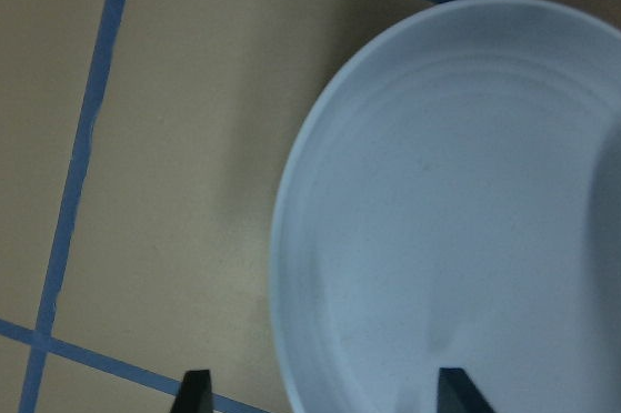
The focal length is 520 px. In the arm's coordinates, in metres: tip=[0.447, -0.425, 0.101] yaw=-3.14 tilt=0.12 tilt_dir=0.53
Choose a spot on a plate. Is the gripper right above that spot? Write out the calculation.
Plate: at (453, 222)
Spot straight below the gripper: (325, 359)
Error right in the image ≈ 0.052 m
Error up in the image ≈ 0.041 m
Image right, in the arm's axes = (cos(yaw), sin(yaw)) = (cos(-3.14), sin(-3.14)) = (-1.000, -0.002)
Image up, in the arm's axes = (-sin(yaw), cos(yaw)) = (0.002, -1.000)
Move = error right × image right + error up × image up = 0.052 × (-1.000, -0.002) + 0.041 × (0.002, -1.000) = (-0.052, -0.041) m
New position = tip + move = (0.447, -0.425) + (-0.052, -0.041) = (0.395, -0.466) m
Length of the move = √((-0.052)² + (-0.041)²) = 0.066 m
Lined up (within 0.02 m)? 0.066 ≥ 0.02, so no
